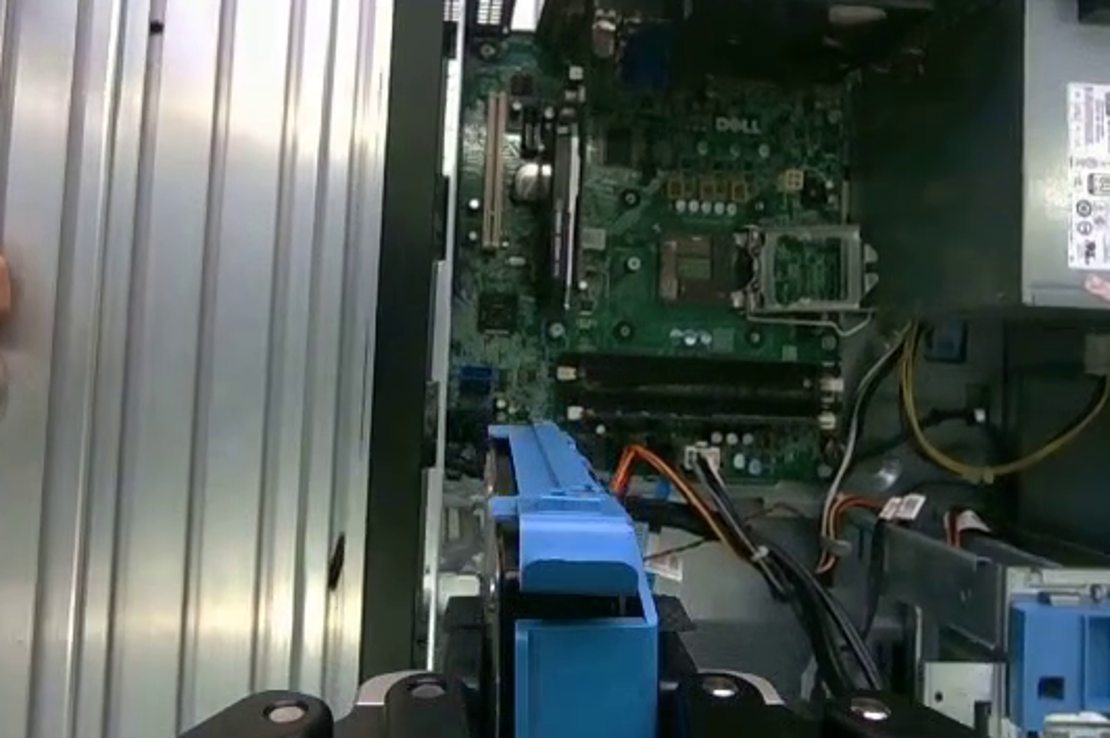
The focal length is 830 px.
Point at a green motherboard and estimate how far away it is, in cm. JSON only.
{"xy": [672, 171], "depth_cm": 47.0}
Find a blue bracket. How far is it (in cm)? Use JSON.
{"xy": [1096, 655], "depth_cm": 31.8}
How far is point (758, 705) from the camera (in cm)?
11.0
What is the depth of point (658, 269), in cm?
46.6
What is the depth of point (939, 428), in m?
0.48
